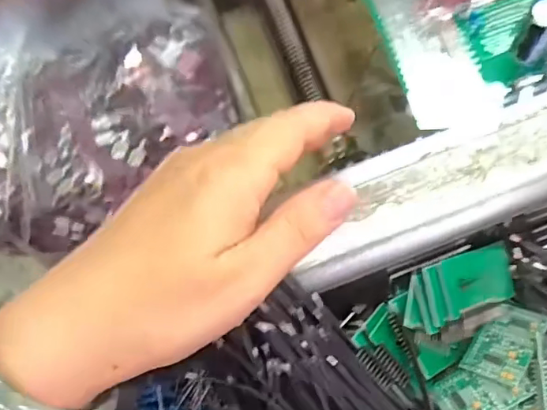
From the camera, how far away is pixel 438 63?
0.905ft

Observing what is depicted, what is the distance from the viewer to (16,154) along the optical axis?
33.1cm

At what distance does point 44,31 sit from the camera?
0.37 m

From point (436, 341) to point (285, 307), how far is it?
86mm

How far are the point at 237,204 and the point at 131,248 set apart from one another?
0.119ft

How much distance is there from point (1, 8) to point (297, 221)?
0.26m

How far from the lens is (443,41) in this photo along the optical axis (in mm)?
279

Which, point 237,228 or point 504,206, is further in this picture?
point 504,206

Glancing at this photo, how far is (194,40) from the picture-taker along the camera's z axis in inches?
13.52

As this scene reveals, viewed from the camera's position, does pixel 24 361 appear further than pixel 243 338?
No

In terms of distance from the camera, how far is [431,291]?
0.25m

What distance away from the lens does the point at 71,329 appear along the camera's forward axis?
0.557 ft

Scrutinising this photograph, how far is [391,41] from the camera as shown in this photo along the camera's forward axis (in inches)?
11.13

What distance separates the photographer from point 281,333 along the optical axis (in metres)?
0.23

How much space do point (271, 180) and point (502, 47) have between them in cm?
16.4

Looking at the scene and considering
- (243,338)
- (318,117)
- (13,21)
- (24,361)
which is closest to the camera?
(24,361)

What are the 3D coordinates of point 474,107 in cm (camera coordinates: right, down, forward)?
(10.5, -4.9, 26.8)

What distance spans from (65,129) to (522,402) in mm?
293

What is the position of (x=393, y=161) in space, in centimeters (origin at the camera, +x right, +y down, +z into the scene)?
(6.2, -2.1, 26.3)

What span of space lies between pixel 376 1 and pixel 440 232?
13.1cm

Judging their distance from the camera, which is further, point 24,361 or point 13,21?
point 13,21

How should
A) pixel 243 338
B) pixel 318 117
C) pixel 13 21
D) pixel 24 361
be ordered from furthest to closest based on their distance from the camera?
pixel 13 21
pixel 243 338
pixel 318 117
pixel 24 361

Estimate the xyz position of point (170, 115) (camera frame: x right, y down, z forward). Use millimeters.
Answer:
(-56, -48, 330)
